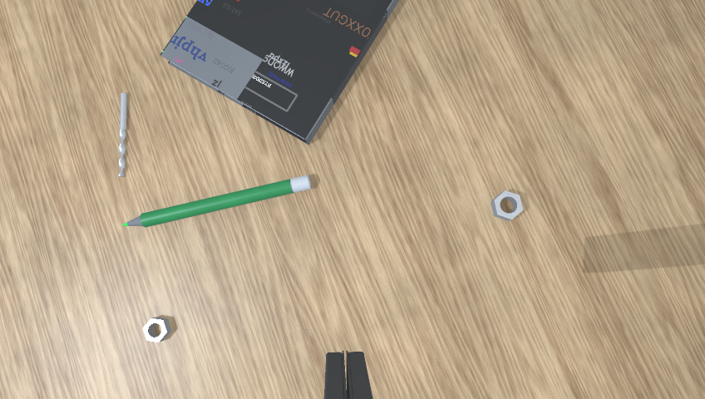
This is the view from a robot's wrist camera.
Along the camera's viewing axis, the nut seen at (513, 199) is 13in out.
Along the camera's viewing axis, the spot at pixel (535, 131) is 14in out.
Along the camera's viewing axis, the marker seen at (221, 202) is 14in out.
Along the camera's viewing axis, the spot at pixel (277, 194) is 14in out.
Along the camera's viewing axis, the spot at pixel (203, 22) is 14in out.
Along the camera's viewing axis, the spot at pixel (40, 370) is 13in out.
Seen from the camera, the spot at pixel (625, 28) lies at a depth of 14in.
In the real scene, the marker seen at (221, 202) and the nut seen at (513, 199) are separated by 9in, point to point.
